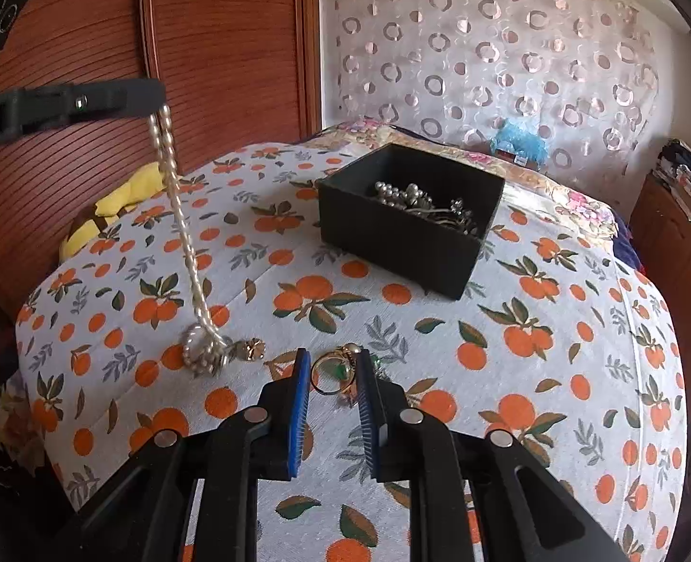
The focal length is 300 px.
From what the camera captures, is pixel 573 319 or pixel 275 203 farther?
pixel 275 203

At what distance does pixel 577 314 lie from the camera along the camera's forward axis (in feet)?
0.649

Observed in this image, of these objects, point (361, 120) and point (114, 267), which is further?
point (361, 120)

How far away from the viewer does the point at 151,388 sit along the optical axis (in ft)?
0.498

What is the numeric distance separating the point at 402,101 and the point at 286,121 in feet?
3.557

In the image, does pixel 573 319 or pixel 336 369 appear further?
pixel 573 319

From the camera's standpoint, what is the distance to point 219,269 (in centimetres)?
23.1

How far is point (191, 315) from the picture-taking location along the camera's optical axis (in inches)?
7.72

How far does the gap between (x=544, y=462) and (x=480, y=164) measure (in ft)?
4.150

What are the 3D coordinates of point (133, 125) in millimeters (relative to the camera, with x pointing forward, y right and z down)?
(604, -609, -458)

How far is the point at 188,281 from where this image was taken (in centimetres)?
22.1

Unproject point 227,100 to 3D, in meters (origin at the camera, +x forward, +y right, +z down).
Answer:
(0.839, -0.405, -0.639)

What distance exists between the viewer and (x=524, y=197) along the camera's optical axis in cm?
95.6

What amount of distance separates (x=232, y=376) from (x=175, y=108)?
0.896 m

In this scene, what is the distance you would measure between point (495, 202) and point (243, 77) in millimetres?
1027

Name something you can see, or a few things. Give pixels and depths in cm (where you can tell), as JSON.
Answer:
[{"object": "strand", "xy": [181, 222]}, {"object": "wooden wardrobe", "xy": [220, 59], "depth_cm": 71.7}, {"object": "black box", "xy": [402, 246], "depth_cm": 20.7}, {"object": "orange-print bedspread", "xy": [526, 337], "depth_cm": 18.4}, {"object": "green stone", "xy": [341, 370], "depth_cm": 17.0}]

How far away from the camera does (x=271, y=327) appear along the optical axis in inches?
7.53

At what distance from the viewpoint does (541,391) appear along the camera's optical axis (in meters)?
0.154
